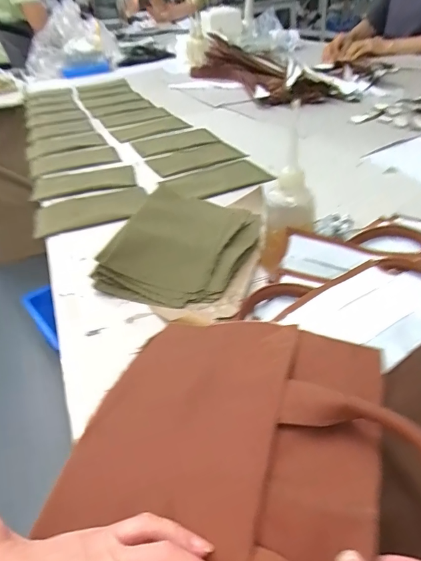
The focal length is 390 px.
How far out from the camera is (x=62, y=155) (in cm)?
93.5

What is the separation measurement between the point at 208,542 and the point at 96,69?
2166 mm

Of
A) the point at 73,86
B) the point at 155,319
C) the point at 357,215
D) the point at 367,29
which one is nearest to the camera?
the point at 155,319

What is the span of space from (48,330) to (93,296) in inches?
37.28

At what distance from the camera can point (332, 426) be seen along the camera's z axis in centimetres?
25.7

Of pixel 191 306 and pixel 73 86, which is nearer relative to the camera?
pixel 191 306

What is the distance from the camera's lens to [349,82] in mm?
1046

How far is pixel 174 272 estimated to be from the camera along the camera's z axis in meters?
0.455

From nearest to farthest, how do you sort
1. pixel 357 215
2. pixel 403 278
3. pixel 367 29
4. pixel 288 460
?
pixel 288 460 < pixel 403 278 < pixel 357 215 < pixel 367 29

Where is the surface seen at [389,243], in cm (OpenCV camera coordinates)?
(20.8, -4.3, 44.9)

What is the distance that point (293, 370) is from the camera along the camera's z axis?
0.292 metres

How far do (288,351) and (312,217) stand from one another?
0.183 m

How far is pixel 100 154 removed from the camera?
89.3cm

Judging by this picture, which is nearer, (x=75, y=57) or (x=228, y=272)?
(x=228, y=272)

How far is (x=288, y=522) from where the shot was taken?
227 millimetres

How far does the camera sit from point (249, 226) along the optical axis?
0.551 m

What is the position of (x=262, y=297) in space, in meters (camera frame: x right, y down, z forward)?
(0.053, 0.017, 0.394)

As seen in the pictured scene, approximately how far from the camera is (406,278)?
1.223 ft

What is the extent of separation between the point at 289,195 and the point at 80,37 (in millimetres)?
2155

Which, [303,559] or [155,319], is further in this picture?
[155,319]

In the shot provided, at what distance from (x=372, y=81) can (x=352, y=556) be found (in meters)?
1.164

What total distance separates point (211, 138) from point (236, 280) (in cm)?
59.9

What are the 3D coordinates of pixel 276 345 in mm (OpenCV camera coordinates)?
(55, 54, 318)
